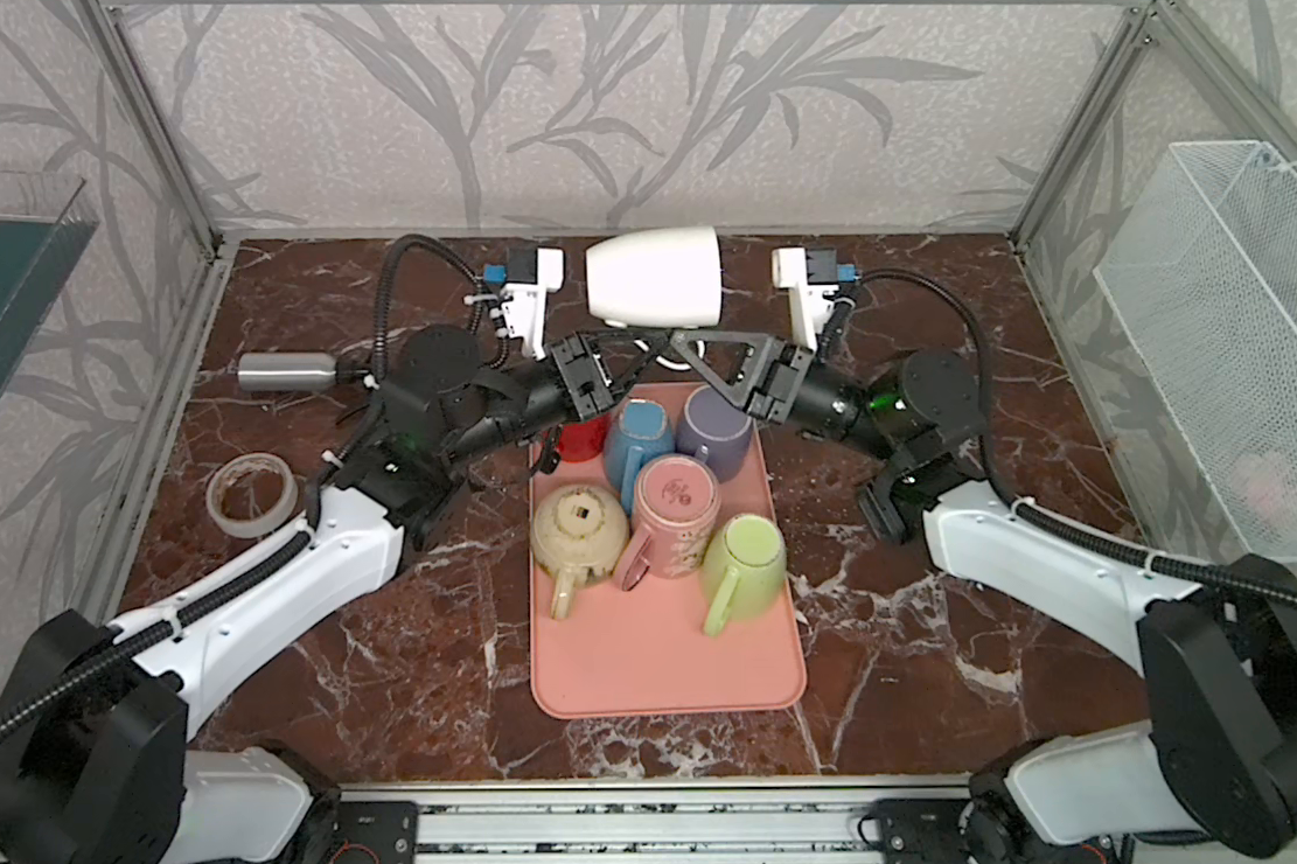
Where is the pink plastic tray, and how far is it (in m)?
(748, 493), 0.982 m
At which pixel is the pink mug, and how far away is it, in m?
(676, 490), 0.856 m
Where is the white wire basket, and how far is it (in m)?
(1266, 398), 0.817 m
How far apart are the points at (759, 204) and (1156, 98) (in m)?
0.493
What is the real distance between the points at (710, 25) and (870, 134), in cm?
29.2
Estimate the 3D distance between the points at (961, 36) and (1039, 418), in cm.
47.6
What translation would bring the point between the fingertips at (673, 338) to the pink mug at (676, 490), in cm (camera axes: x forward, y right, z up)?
15.0, 2.0, -15.7
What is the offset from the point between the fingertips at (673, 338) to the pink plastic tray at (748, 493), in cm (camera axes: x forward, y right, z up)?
27.6, 11.7, -18.6
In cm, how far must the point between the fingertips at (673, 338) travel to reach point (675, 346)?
1.1
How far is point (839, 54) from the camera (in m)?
1.068
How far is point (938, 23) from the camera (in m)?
1.039
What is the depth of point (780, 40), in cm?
105.2
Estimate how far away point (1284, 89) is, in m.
0.833
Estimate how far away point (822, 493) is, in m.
0.983
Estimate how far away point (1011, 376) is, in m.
1.086
